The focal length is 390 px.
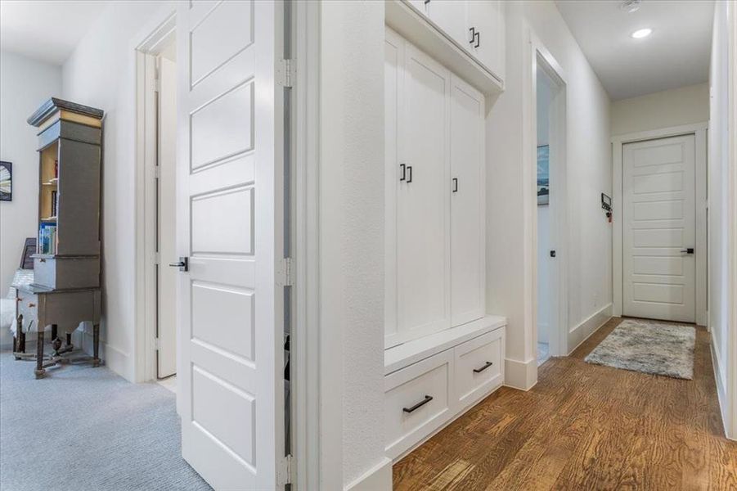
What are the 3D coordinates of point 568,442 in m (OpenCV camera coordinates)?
(0.93, 0.92, 1.82)

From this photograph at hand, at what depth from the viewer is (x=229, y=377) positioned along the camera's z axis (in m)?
1.42

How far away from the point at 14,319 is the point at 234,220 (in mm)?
3241

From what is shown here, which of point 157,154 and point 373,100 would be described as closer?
point 373,100

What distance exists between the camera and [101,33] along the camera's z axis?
317 cm

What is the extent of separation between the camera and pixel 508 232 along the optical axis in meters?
2.50

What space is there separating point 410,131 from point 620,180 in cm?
444

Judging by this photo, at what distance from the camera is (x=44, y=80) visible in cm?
386

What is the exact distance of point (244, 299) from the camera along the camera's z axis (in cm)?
134

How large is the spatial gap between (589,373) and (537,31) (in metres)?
2.50

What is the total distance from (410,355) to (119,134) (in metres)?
2.66

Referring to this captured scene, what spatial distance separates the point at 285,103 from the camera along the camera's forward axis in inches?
49.9

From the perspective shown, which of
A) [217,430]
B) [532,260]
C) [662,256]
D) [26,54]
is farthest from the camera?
[662,256]

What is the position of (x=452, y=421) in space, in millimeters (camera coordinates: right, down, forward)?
(435, 909, 2008)

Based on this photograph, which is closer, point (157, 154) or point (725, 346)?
point (725, 346)

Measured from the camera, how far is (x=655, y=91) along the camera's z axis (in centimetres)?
488

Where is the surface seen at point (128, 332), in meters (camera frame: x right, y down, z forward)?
(-1.70, 0.62, 2.75)

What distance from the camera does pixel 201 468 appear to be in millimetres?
1565

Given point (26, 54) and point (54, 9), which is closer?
point (54, 9)

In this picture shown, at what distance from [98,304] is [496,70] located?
3.36 m

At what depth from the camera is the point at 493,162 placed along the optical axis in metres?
2.57

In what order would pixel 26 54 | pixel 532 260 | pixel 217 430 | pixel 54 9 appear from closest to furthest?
1. pixel 217 430
2. pixel 532 260
3. pixel 54 9
4. pixel 26 54

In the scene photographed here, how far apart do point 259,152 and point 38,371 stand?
275 centimetres
